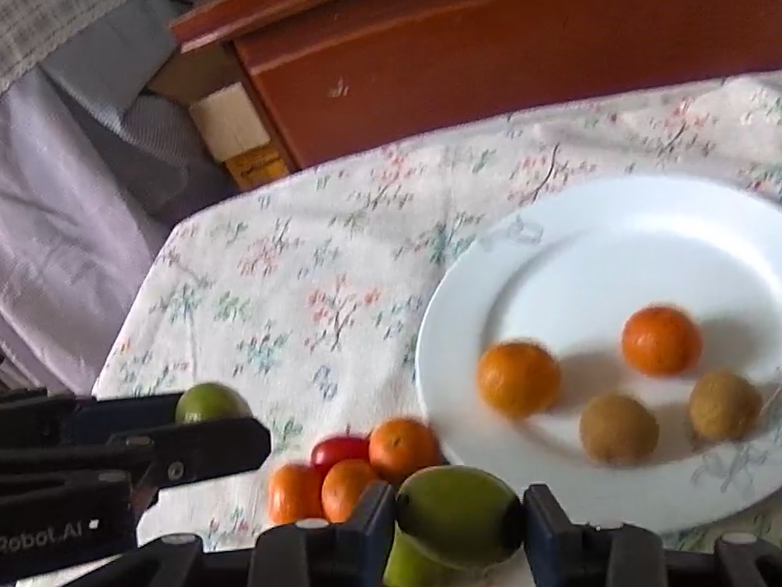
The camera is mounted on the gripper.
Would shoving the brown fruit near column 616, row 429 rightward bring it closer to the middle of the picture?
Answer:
no
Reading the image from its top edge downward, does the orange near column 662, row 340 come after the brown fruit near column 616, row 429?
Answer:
no
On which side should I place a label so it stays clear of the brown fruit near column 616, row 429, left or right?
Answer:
left
